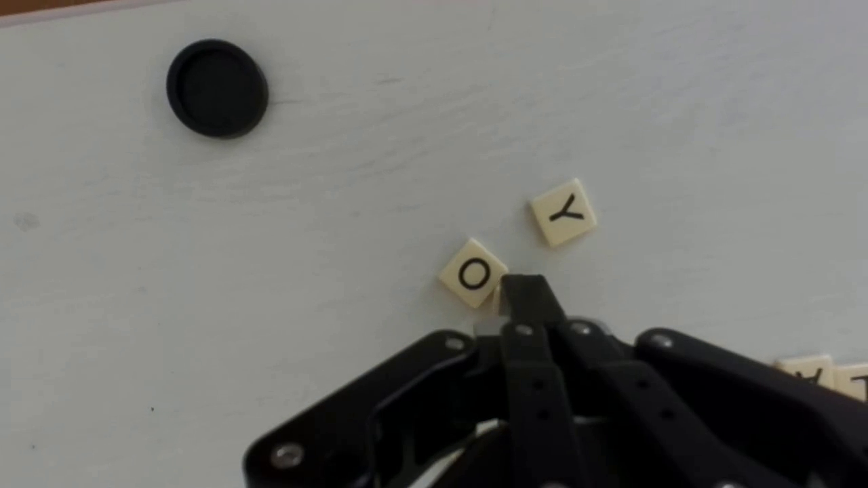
**Question:** Would the black round cap make it through a 5.3 cm-wide passage? Answer yes or no.
**Answer:** yes

**Question:** How far away does the black round cap sit from the point where this was shot in centimeters?
**Answer:** 16.8 cm

